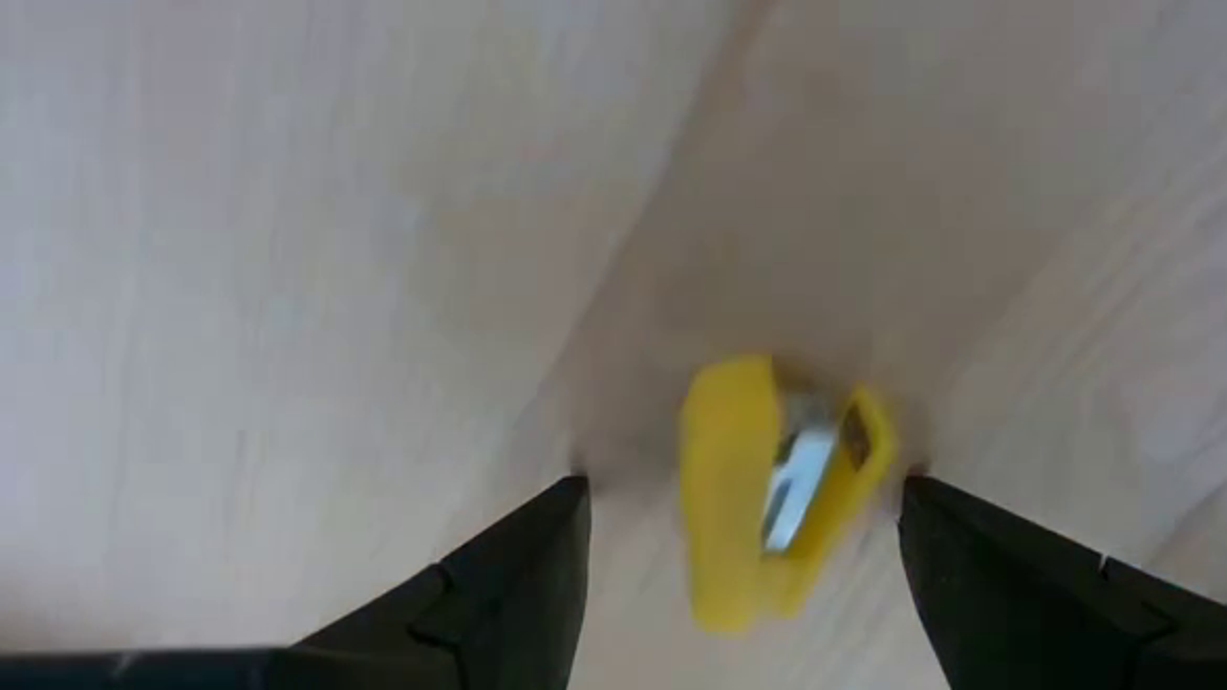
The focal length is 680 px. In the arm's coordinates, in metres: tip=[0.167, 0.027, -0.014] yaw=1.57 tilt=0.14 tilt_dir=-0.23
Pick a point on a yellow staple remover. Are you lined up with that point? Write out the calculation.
Yellow staple remover: at (775, 487)
Spot straight below the gripper: (739, 497)
Error right in the picture ≈ 0.004 m
Error up in the picture ≈ 0.010 m
Picture right, in the arm's axes = (cos(yaw), sin(yaw)) = (cos(1.57), sin(1.57)) = (0.001, 1.000)
Picture up, in the arm's axes = (-sin(yaw), cos(yaw)) = (-1.000, 0.001)
Move = error right × picture right + error up × picture up = 0.004 × (0.001, 1.000) + 0.010 × (-1.000, 0.001) = (-0.010, 0.004) m
New position = tip + move = (0.167, 0.027) + (-0.010, 0.004) = (0.157, 0.031) m
Distance to move = √((-0.010)² + 0.004²) = 0.011 m
Lined up (within 0.02 m)? 0.011 < 0.02, so yes
